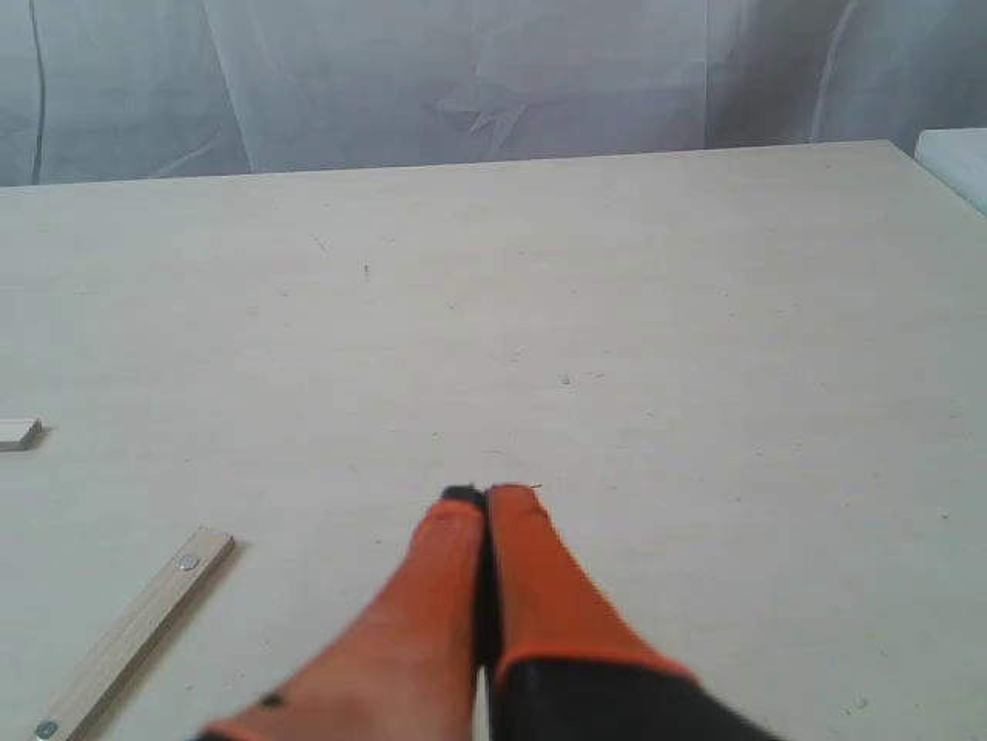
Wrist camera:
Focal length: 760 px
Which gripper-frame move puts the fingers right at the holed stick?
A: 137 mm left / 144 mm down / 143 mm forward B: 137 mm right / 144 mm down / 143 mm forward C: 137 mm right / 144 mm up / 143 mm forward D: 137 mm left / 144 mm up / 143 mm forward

A

